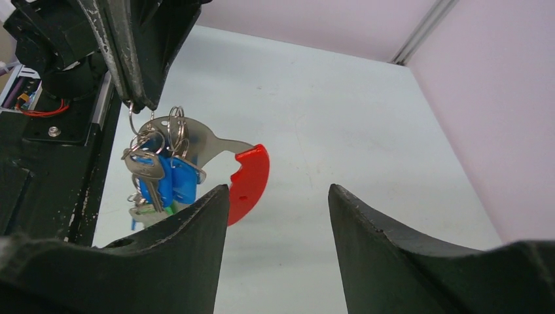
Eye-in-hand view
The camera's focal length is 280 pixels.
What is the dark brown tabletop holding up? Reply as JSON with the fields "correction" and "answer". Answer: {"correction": "The tabletop is not dark brown; it is a pale, whitish colour.", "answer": "The part of it in view is mostly bare, with a bunch of keys and a red piece over its left side."}
Which of the spot at pixel x=194, y=285 and the keys near x=150, y=170 is at the front, depth-wise? Answer: spot at pixel x=194, y=285
does the spot at pixel x=361, y=23 exceed 20 in in distance from the camera
(Y/N) Answer: Y.
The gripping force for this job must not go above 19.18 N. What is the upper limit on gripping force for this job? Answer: 19.18 N
Tell me the distance from the viewpoint to the spot at pixel x=293, y=148. In inches, please. Number only. Answer: 20.0
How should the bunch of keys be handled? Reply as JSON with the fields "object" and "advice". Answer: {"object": "bunch of keys", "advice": "Grip the bunch firmly but gently and move it slowly, since the loose pieces can swing and snag on each other."}
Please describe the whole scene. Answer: A bunch of keys with blue and red pieces is at the left, just below a dark mechanical part, with a pale tabletop behind it. Two black gripper fingers reach in from the bottom edge. A pinkish surface is visible at the right, and most of the tabletop in view is empty.
What's the camera depth reading for the spot at pixel x=204, y=292, in inches? Number only. Answer: 3.9
